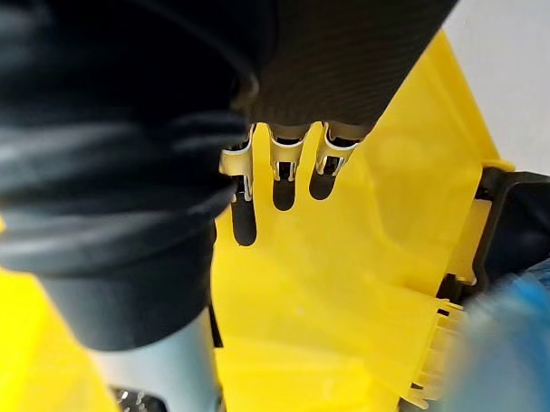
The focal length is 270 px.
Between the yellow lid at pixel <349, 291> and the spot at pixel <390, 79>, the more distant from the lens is the yellow lid at pixel <349, 291>.
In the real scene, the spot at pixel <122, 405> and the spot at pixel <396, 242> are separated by 28.8 centimeters, point to point.
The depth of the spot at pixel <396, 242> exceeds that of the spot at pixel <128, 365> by 23.6 centimeters.
